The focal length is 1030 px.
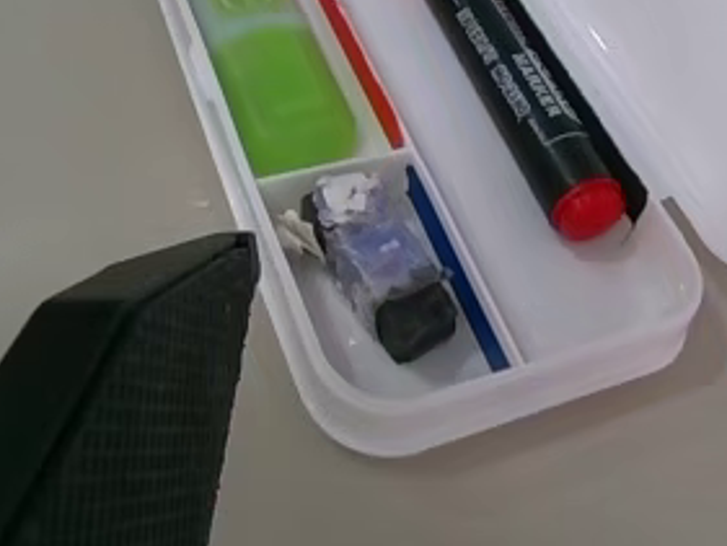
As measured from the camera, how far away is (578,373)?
207mm

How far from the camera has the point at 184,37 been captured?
25.3 centimetres

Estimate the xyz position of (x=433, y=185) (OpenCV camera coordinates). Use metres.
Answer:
(0.017, -0.021, 0.245)

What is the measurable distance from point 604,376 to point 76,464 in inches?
6.29

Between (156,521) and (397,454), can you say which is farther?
(397,454)

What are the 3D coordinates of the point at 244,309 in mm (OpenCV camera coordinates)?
(-11, 3, 104)

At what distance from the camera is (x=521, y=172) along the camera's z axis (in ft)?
0.82

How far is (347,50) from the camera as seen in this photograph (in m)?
0.26

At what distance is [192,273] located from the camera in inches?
3.53

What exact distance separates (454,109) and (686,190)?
2.59 inches

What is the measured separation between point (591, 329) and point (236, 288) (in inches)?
5.59

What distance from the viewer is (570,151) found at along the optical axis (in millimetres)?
231

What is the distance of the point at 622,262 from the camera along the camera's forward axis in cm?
23.8

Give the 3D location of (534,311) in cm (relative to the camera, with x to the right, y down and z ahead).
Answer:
(3.8, 0.9, 22.8)

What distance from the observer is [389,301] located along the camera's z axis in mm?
213

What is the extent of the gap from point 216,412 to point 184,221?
140mm

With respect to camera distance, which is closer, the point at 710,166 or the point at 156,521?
the point at 156,521

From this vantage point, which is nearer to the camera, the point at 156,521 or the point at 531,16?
the point at 156,521

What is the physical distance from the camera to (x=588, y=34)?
10.01 inches

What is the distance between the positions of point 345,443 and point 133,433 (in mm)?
131

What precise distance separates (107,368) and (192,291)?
0.055ft
